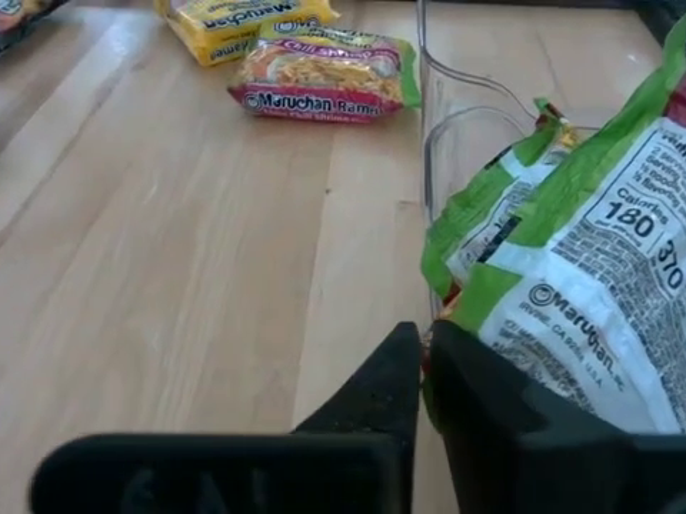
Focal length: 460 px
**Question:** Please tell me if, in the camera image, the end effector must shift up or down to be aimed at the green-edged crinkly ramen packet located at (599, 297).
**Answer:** Up.

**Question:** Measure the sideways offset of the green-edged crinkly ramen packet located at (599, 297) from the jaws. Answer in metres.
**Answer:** 0.036 meters right.

